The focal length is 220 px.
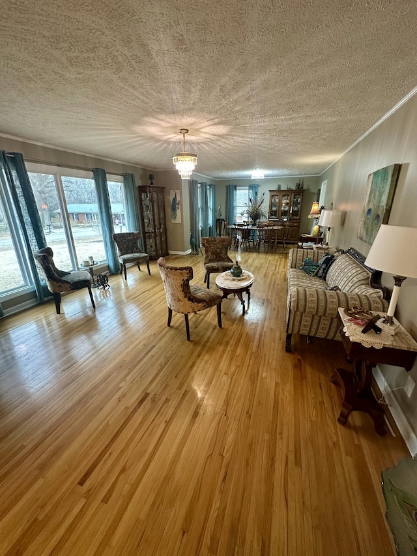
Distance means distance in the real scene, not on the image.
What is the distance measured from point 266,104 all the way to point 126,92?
4.32ft

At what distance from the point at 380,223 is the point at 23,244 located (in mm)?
4959

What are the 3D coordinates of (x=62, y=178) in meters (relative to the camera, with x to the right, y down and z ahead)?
(-2.70, -1.83, 4.00)

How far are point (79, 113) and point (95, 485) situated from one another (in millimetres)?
3246

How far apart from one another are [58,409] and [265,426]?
1.67 metres

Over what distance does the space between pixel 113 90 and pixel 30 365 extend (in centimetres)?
275

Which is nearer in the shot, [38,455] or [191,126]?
[38,455]

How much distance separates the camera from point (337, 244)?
14.8 ft

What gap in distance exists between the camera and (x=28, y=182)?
10.8ft

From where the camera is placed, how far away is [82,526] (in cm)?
112

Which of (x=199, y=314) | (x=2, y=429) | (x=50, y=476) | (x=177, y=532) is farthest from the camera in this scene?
(x=199, y=314)

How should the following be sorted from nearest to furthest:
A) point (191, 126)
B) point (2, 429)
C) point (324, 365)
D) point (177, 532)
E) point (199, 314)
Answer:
1. point (177, 532)
2. point (2, 429)
3. point (324, 365)
4. point (191, 126)
5. point (199, 314)

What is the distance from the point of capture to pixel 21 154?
10.5 feet

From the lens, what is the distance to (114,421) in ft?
5.50

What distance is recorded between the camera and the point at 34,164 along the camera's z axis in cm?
350

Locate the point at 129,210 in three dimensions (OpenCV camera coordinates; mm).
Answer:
(-2047, -1767, 5652)

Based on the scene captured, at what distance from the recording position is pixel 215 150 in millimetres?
3979

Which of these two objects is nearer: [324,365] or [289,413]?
[289,413]

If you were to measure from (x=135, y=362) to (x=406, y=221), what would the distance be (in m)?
2.86

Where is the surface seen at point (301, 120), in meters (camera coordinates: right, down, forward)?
(1.13, -1.90, 2.61)

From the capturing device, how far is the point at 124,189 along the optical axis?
548cm

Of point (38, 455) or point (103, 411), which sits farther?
point (103, 411)

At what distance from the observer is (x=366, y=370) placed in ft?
5.30
